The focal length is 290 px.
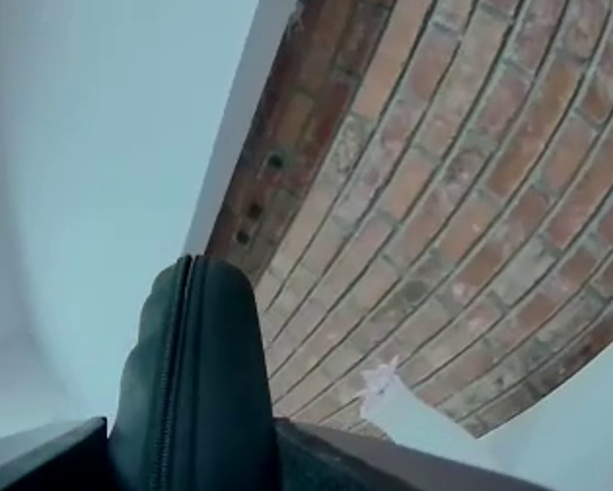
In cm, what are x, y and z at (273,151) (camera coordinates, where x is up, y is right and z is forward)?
(18.9, -5.9, 59.1)

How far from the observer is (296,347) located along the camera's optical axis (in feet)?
2.33

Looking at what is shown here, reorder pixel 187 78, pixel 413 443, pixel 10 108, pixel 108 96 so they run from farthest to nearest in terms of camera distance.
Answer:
pixel 10 108
pixel 108 96
pixel 187 78
pixel 413 443

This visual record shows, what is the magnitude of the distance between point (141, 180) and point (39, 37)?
69.2 cm

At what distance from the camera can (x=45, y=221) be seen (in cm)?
89.1

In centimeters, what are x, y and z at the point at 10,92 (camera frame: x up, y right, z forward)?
(72.1, -115.4, 75.9)

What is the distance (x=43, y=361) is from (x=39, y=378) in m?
0.18

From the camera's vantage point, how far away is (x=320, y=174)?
0.57 m

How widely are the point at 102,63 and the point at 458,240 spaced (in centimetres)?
80.3

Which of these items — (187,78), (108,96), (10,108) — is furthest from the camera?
(10,108)

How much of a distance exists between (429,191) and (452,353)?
29.3 cm

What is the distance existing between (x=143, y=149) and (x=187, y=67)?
0.20m

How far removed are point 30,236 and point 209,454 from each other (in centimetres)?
167.3

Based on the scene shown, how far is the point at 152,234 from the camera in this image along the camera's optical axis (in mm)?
610

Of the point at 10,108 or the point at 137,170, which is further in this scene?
the point at 10,108

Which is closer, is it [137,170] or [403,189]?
[403,189]

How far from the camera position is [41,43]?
0.59m

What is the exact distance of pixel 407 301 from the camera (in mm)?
566

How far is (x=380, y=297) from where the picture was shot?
1.926 ft

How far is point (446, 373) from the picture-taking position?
565 millimetres

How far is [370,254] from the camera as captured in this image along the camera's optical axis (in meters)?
0.57

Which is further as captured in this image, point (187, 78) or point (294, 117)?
point (294, 117)

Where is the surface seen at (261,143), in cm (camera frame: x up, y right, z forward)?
(20.9, -8.2, 59.4)
